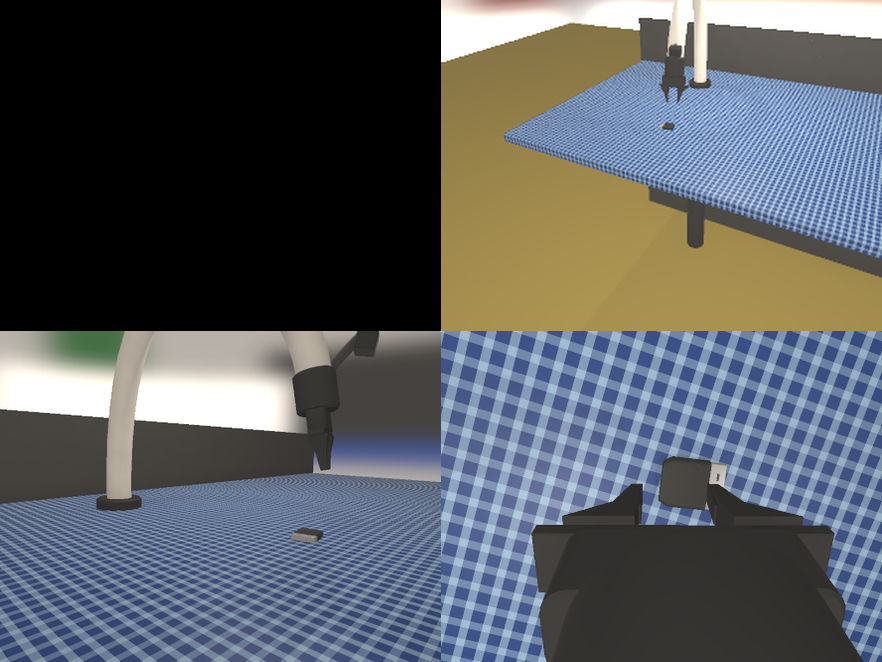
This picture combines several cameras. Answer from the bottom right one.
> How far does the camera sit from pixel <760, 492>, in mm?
That's 264 mm.
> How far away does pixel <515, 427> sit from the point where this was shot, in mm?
242 mm from the camera.
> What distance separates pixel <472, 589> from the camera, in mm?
Maybe 268 mm.
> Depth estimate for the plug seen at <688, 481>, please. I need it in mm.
I'd estimate 248 mm.
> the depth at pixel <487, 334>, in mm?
227 mm, roughly.
